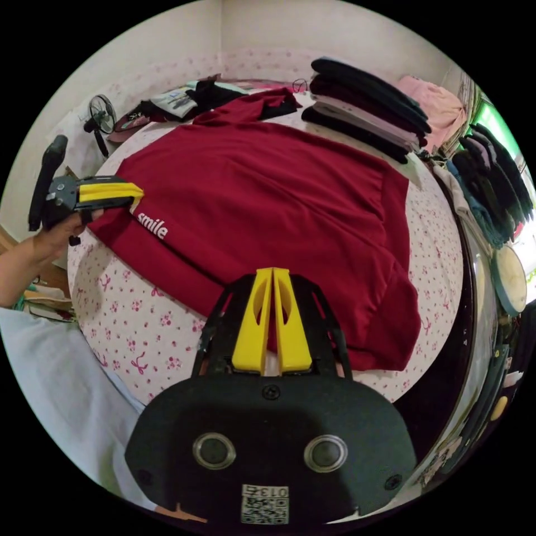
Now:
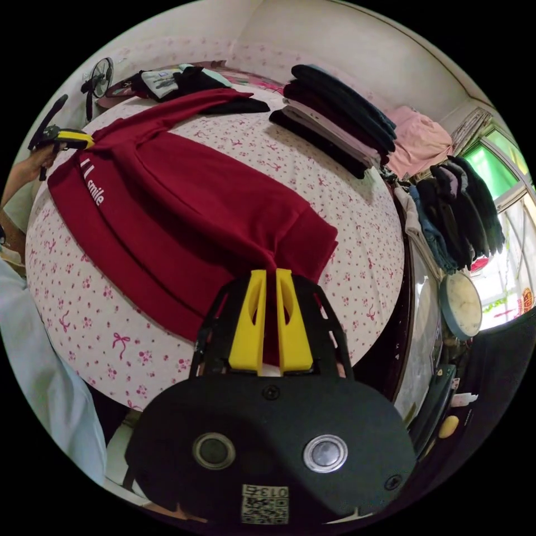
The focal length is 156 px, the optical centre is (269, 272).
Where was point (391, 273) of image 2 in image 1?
[454, 258]
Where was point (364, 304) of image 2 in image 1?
[440, 295]
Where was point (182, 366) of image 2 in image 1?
hidden
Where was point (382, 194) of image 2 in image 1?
[425, 175]
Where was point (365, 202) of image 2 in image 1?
[417, 188]
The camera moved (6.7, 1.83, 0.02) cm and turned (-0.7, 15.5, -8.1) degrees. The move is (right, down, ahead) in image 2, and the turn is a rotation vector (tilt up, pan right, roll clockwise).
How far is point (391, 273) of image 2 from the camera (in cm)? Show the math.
In image 1: (454, 258)
Lens distortion: too large to triangulate
Depth by eye ≈ 29.9 cm
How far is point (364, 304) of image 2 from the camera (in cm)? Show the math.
In image 1: (440, 295)
Lens distortion: too large to triangulate
Depth by eye ≈ 23.9 cm
